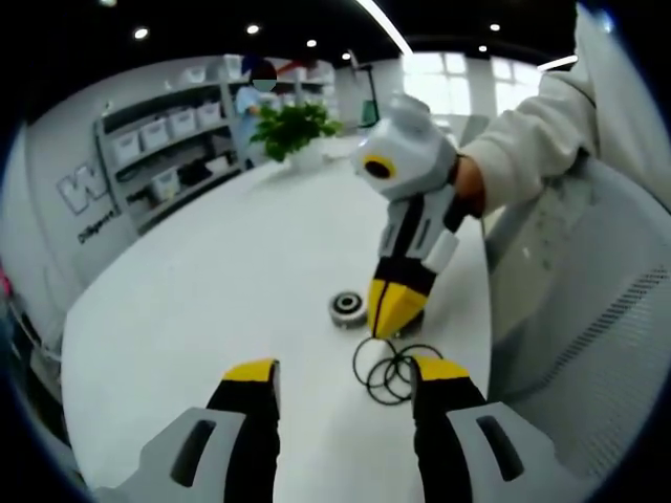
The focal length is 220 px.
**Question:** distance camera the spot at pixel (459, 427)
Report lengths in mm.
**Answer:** Approximately 46 millimeters.

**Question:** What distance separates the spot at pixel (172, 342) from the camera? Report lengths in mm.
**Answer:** Roughly 230 millimeters.

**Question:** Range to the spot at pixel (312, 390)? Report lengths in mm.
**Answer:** The depth is 172 millimeters.

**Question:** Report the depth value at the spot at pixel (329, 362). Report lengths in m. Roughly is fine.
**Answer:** Looks like 0.19 meters.

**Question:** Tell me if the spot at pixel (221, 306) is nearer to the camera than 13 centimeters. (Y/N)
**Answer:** N.

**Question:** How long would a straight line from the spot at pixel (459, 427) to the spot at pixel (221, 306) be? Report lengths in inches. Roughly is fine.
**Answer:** I'd say 12 inches.

